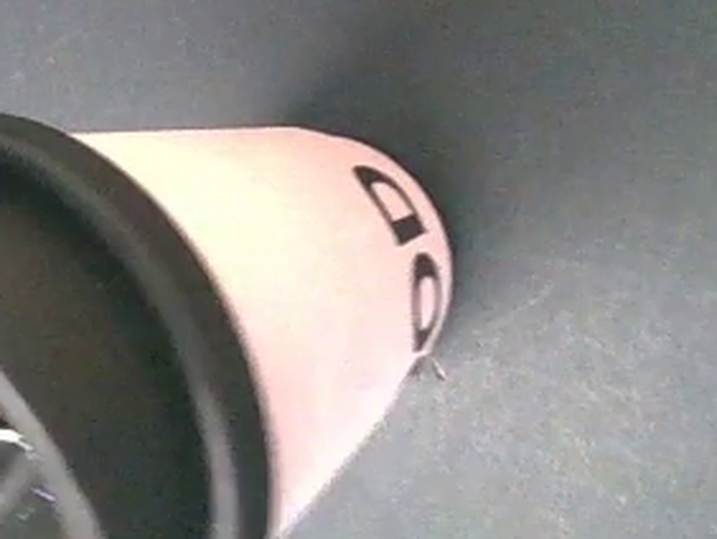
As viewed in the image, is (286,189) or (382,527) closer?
(286,189)

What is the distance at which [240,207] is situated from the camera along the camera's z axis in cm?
14.8

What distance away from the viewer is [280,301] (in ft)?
0.462

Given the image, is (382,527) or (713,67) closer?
(713,67)

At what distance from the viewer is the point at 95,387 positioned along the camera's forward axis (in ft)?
0.368

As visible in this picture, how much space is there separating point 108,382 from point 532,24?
127 millimetres

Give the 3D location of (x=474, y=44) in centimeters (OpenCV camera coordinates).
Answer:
(2.3, -4.6, 21.0)

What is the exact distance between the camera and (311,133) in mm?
221

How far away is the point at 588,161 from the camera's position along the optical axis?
8.17 inches

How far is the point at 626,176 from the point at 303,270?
0.272ft

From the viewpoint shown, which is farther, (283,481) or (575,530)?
(575,530)

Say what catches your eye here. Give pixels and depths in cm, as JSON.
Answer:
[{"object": "cup", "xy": [235, 311], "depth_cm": 12.7}]

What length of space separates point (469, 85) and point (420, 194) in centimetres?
2.5

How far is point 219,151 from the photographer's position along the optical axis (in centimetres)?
16.9

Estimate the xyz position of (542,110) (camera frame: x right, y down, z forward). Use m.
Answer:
(0.036, -0.032, 0.208)

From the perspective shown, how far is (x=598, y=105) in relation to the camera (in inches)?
8.03

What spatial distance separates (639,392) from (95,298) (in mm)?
134

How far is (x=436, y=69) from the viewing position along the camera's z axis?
0.214 metres
